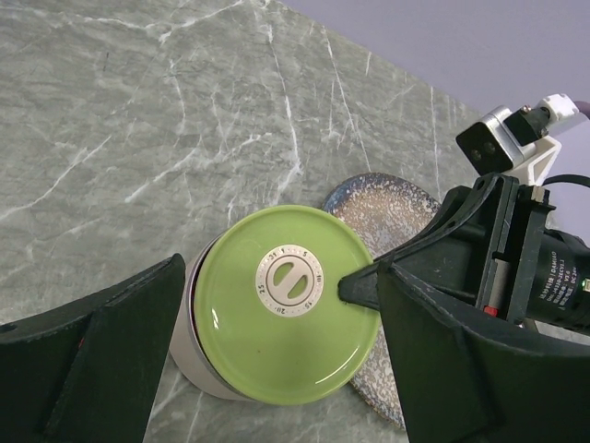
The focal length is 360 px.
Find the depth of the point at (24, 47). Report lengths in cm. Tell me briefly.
From the viewpoint of this photo, the point at (24, 47) is 27.3cm away.
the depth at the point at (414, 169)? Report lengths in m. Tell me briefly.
The point at (414, 169) sits 0.507m from the camera.
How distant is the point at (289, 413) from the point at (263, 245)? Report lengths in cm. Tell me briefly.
As the crow flies, the point at (263, 245) to the point at (289, 413) is 14.9cm.
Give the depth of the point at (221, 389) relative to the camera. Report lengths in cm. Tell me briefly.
The depth of the point at (221, 389) is 22.5cm.
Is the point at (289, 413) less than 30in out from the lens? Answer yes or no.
Yes.
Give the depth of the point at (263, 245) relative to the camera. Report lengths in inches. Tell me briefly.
From where the picture was taken, the point at (263, 245) is about 8.5in away.
